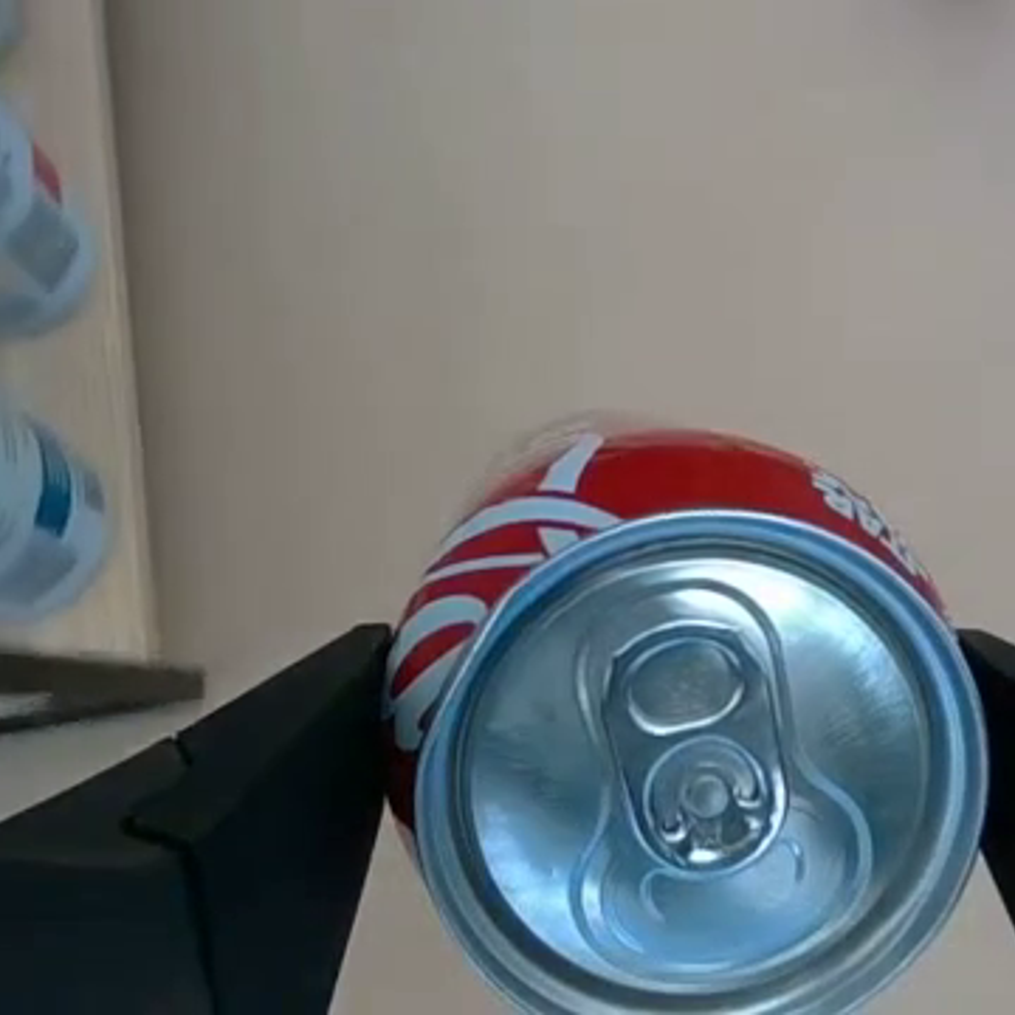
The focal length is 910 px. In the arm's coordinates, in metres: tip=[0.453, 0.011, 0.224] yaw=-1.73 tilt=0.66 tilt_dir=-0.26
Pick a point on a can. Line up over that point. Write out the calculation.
Can: pixel (692, 771)
Where the gripper would land: (671, 673)
Offset right in the picture ≈ -0.002 m
Offset up in the picture ≈ -0.012 m
Picture right, in the arm's axes = (cos(yaw), sin(yaw)) = (cos(-1.73), sin(-1.73)) = (-0.159, -0.987)
Picture up, in the arm's axes = (-sin(yaw), cos(yaw)) = (0.987, -0.159)
Move = offset right × picture right + offset up × picture up = -0.002 × (-0.159, -0.987) + (-0.012) × (0.987, -0.159) = (-0.012, 0.004) m
Goal = tip + move = (0.453, 0.011) + (-0.012, 0.004) = (0.441, 0.015) m
Length of the move = √((-0.012)² + 0.004²) = 0.013 m
Lined up to begin with (within 0.02 m)? 0.013 < 0.02, so yes
